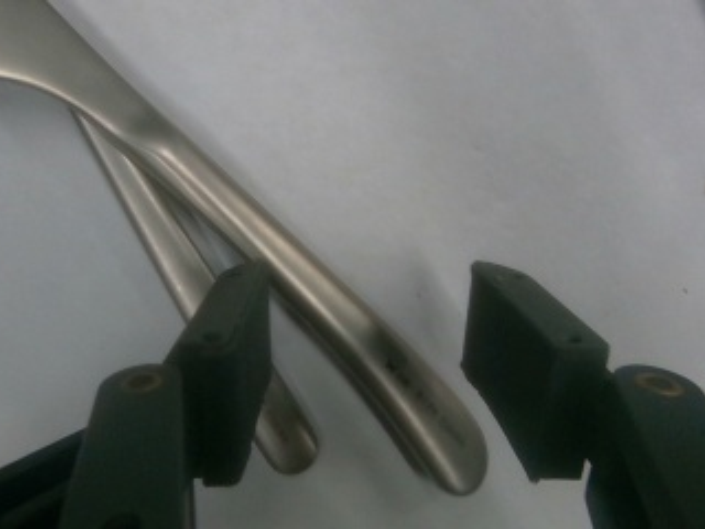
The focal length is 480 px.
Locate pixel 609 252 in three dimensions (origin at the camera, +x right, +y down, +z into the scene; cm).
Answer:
(6.8, -0.3, 13.1)

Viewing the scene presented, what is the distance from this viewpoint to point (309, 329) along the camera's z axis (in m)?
0.117

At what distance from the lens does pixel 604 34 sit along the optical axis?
0.414ft

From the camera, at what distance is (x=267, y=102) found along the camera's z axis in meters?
0.112

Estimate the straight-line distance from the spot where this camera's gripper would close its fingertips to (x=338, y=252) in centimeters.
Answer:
1.2

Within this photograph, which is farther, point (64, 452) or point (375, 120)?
point (375, 120)

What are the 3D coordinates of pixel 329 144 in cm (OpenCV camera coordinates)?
(-0.6, -2.9, 11.5)

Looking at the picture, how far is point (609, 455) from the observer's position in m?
0.065

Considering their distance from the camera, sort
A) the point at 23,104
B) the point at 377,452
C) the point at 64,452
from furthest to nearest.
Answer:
1. the point at 377,452
2. the point at 23,104
3. the point at 64,452

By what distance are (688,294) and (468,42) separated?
91mm

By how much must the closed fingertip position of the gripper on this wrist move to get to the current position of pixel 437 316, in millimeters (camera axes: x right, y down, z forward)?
(19, 7, 11)

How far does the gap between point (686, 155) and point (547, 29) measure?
0.051 m

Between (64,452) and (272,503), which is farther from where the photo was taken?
(272,503)

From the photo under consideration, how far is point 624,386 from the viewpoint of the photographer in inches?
2.55

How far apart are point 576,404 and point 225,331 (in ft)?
0.168

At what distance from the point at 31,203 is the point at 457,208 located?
10.0 centimetres

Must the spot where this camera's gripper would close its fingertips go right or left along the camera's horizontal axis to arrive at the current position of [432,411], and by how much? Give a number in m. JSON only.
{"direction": "right", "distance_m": 0.018}

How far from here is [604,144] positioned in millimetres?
129

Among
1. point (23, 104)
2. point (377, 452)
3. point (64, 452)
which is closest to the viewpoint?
point (64, 452)

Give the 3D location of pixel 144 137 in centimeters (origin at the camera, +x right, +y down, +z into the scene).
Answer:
(-4.6, -2.8, 10.4)

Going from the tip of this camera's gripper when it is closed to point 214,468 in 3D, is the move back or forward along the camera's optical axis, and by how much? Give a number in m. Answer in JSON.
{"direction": "back", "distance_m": 0.045}

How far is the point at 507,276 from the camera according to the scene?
0.293 ft

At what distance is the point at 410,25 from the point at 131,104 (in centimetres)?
6.8

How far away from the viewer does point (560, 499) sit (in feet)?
0.440

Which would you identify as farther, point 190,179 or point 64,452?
point 190,179

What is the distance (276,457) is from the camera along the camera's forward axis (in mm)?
116

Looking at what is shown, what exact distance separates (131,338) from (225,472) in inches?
2.19
